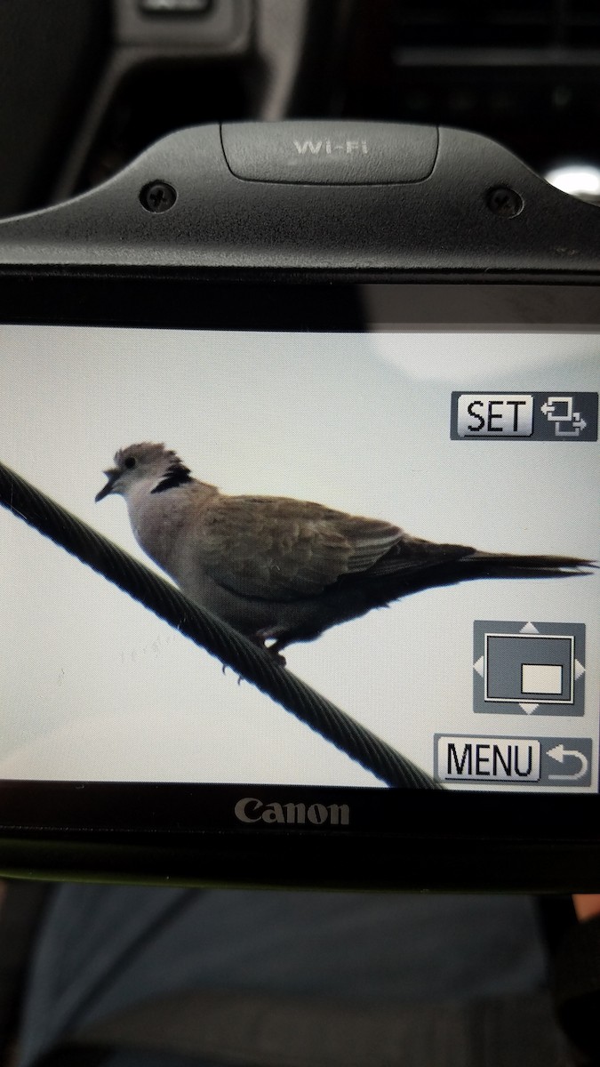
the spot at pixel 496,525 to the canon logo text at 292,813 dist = 0.036 meters
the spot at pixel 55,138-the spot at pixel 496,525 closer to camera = the spot at pixel 496,525
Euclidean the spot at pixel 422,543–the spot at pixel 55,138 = 0.064 meters
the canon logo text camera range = 0.131 meters
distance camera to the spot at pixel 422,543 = 0.127 meters
